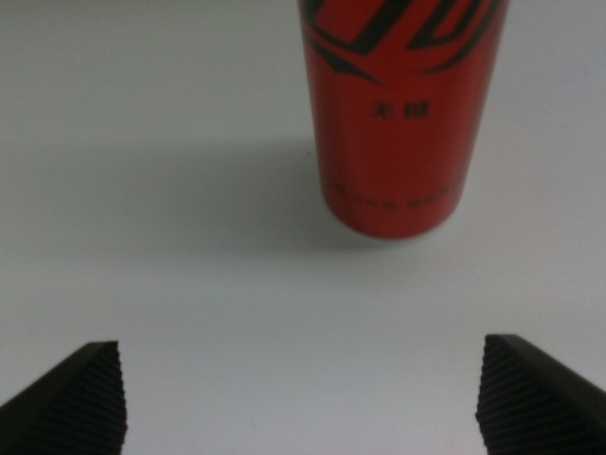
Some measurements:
How far do I shift left or right to line up with the red can, in cm? Digits only. Positive means right. 2.3
With 7 centimeters more along my pointing direction, would I still be short of the red can? (Y/N) N
Identify whether the end effector should move up or down in the wrist image to point at the red can. up
